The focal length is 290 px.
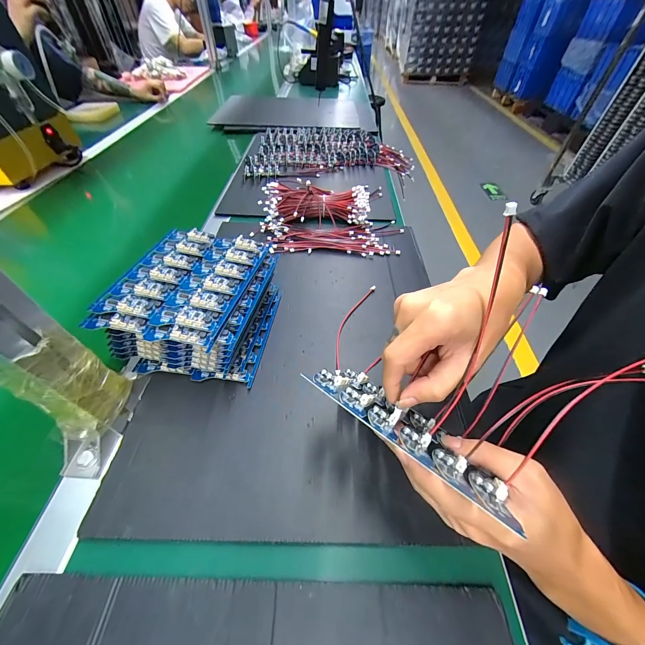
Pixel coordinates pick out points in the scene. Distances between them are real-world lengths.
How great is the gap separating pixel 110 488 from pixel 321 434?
19.8cm

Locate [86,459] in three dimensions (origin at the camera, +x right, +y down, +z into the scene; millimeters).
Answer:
(-223, 129, 271)

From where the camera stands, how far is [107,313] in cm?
29.0

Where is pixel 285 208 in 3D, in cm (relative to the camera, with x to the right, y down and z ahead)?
(-7.0, -21.5, 54.2)

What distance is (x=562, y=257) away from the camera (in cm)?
28.4

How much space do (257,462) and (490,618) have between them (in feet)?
0.689

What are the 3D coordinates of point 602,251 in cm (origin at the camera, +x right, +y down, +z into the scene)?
(25.5, -6.5, 26.2)

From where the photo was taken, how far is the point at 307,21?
47.57 inches

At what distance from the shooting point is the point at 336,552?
0.231 metres

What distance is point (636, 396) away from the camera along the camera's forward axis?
0.232m

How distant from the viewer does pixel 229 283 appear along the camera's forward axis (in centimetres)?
31.6

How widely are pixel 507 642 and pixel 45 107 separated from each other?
1.104 metres

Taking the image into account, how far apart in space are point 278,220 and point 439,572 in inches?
20.73

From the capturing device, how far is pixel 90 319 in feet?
0.945

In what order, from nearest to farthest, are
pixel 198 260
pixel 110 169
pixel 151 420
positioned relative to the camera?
1. pixel 151 420
2. pixel 198 260
3. pixel 110 169

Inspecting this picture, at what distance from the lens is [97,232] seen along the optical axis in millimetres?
824

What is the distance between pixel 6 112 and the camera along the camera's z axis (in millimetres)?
570

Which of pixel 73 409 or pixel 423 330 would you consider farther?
pixel 73 409

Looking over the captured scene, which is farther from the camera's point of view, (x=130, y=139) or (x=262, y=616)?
(x=130, y=139)

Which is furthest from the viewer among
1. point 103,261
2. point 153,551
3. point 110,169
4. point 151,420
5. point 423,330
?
point 110,169

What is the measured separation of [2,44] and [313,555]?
96.6 cm

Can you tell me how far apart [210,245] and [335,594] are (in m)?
0.370

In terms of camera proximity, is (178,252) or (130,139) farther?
(130,139)
